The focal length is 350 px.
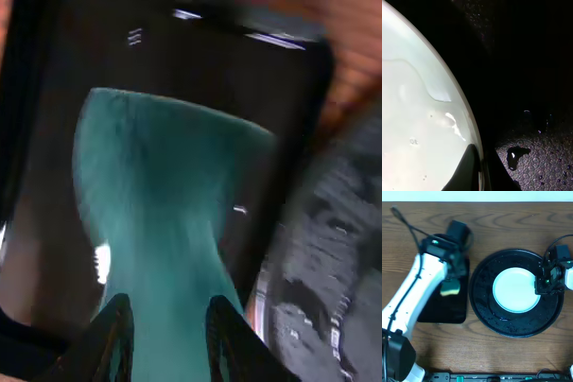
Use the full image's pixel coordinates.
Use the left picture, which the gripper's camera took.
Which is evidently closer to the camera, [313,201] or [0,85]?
[0,85]

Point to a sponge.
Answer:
[157, 191]

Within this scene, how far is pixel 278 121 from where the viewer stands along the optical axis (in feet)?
0.760

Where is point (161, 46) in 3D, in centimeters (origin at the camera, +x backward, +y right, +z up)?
(-22.2, -1.9, 9.4)

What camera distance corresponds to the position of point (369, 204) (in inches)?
9.54

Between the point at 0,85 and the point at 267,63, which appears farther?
the point at 267,63

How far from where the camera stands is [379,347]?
262mm

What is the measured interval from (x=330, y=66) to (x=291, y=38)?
32 millimetres

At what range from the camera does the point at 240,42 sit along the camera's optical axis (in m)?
0.222

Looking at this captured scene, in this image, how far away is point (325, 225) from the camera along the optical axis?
0.245 meters

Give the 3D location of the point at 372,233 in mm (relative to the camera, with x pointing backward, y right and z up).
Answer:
(-246, 126, -30)

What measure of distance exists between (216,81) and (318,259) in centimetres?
14.3

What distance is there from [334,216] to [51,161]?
0.201 m

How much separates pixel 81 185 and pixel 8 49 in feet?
0.309

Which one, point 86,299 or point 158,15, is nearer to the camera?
point 158,15

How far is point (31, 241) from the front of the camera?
247 millimetres

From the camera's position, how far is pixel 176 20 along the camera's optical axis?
219 mm

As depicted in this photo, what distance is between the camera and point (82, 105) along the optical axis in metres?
0.229
